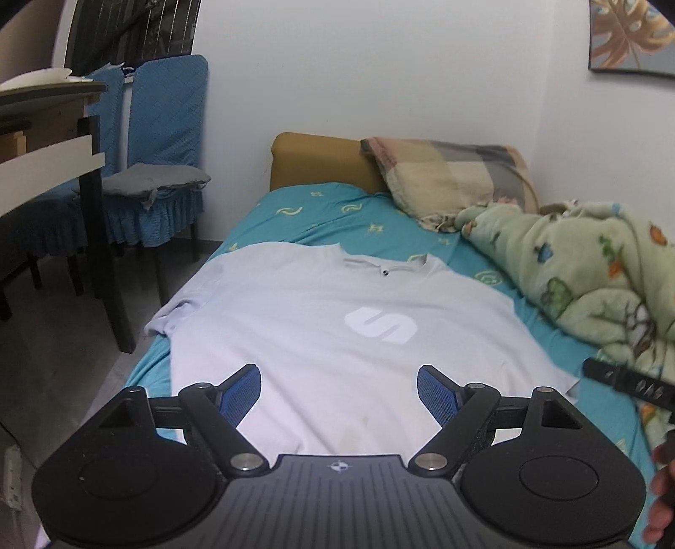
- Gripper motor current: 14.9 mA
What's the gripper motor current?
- 14.9 mA
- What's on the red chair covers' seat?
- The covers are blue; a grey cushion is on the seat.
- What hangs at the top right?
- A picture of a leaf
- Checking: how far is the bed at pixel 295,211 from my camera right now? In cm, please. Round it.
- 79cm
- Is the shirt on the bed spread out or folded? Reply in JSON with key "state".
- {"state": "spread out"}
